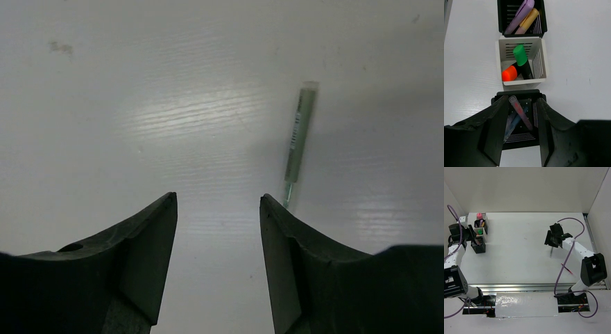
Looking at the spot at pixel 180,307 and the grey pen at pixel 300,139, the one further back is the spot at pixel 180,307.
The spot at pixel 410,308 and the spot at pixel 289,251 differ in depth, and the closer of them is the spot at pixel 410,308.
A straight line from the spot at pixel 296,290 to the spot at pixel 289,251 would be 11 millimeters long.
